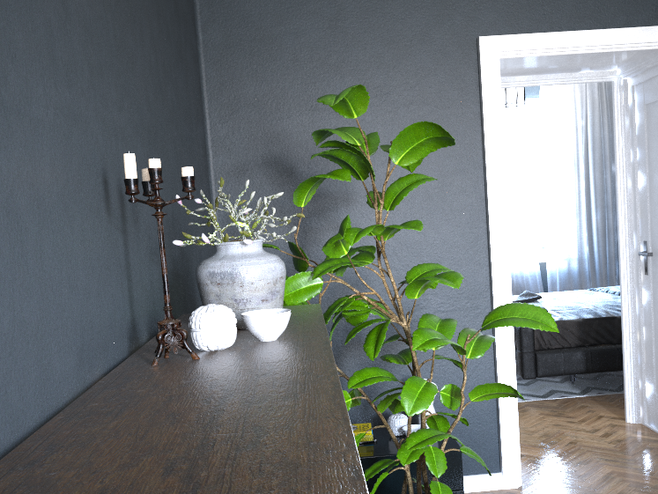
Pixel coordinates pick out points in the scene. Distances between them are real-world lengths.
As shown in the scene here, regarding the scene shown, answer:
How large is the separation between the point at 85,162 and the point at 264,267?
59cm

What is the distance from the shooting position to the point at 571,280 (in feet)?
28.0

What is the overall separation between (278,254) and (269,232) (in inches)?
4.8

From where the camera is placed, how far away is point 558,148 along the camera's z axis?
27.9 feet

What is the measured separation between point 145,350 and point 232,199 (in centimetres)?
210

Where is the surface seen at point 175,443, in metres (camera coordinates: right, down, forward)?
(-0.20, 0.25, 1.00)

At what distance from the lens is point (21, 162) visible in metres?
1.23

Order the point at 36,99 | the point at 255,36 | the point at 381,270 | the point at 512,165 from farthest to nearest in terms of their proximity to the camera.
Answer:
the point at 512,165
the point at 255,36
the point at 381,270
the point at 36,99

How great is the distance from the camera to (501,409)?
3916mm

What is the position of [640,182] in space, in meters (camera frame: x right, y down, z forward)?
(1.91, -0.39, 4.76)

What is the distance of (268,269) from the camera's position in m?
2.05

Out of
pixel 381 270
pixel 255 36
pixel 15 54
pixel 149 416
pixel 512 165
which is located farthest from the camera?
pixel 512 165

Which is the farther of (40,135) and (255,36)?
(255,36)

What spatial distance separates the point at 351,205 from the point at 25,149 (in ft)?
8.87

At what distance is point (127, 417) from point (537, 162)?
8318mm

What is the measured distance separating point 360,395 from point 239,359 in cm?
170

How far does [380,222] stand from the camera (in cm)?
278

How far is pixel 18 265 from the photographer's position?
118 cm

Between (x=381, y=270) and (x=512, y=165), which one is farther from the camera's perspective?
(x=512, y=165)

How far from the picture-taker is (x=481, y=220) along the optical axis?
3918mm

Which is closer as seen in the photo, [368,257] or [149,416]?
[149,416]

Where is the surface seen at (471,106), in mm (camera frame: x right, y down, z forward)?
(708, -693, 3899)

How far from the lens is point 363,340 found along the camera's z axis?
3915mm
